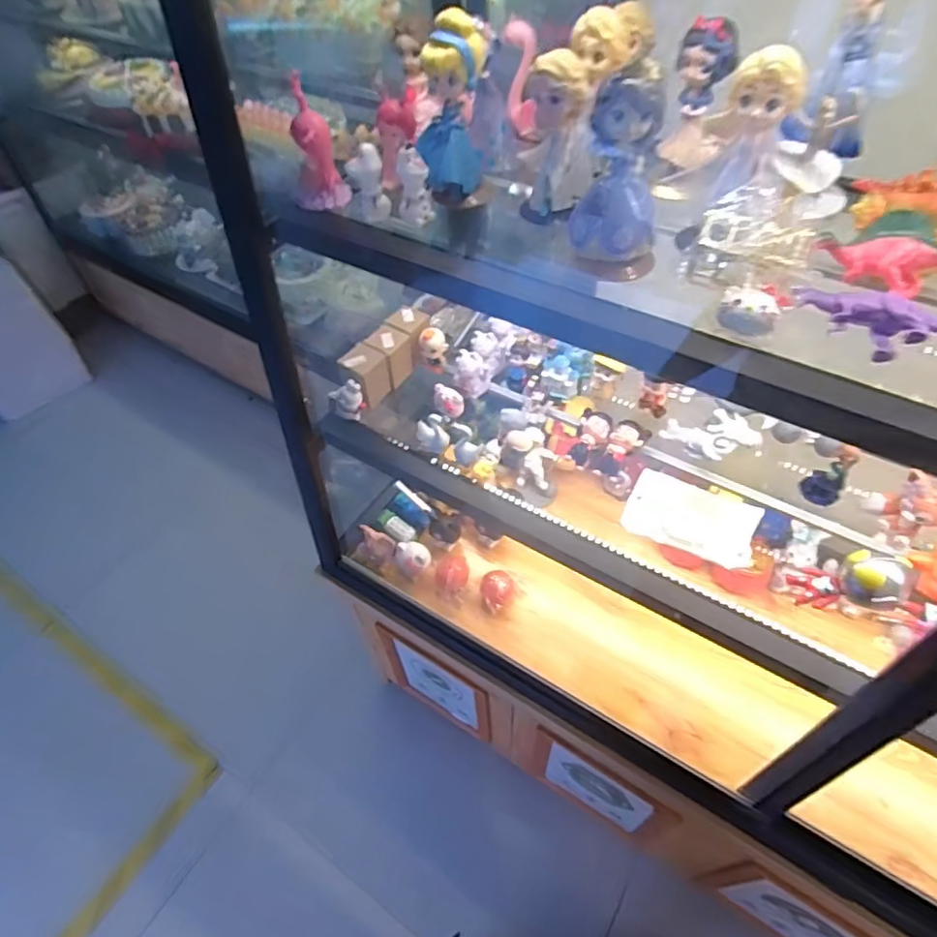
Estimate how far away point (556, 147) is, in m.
0.508
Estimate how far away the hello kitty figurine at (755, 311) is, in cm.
44.4
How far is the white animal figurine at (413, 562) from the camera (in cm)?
97.5
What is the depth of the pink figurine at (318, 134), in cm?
56.8
